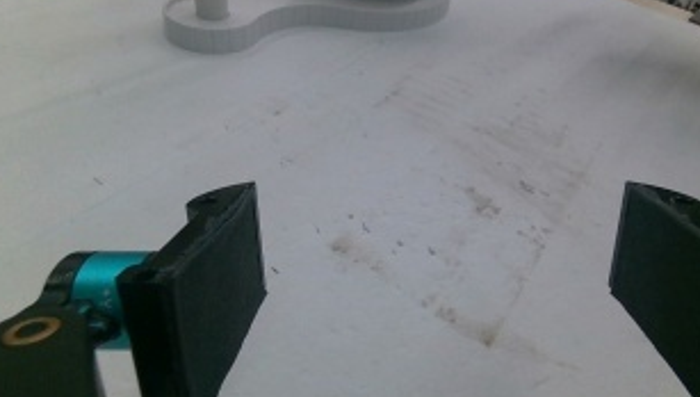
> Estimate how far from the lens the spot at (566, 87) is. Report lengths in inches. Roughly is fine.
13 in
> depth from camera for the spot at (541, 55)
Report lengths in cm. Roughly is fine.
37 cm
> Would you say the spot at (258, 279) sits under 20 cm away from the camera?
Yes
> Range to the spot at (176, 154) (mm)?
240 mm
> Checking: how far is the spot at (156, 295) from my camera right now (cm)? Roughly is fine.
7 cm
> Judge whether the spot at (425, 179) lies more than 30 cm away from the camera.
No
